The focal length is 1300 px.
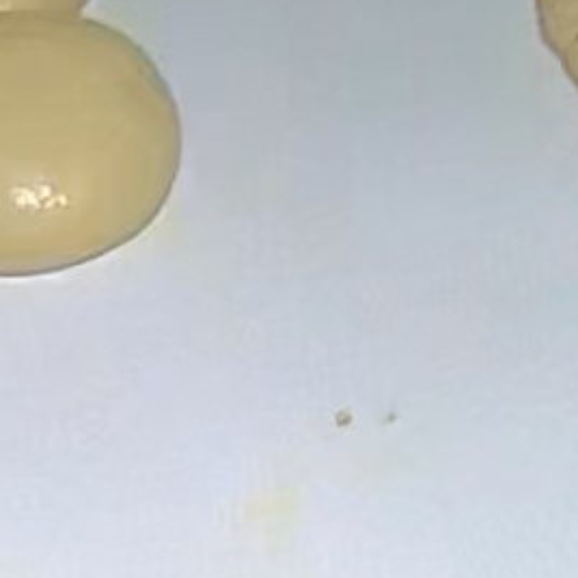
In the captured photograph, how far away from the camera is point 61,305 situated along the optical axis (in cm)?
75.4

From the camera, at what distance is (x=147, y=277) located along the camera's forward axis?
757 mm

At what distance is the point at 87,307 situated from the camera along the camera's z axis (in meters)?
0.753

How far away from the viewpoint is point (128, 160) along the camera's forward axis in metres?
0.832

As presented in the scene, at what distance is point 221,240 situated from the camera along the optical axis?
0.777m

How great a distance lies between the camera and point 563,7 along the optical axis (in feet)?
2.815

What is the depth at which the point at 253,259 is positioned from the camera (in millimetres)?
767

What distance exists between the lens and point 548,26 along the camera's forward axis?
0.865 meters
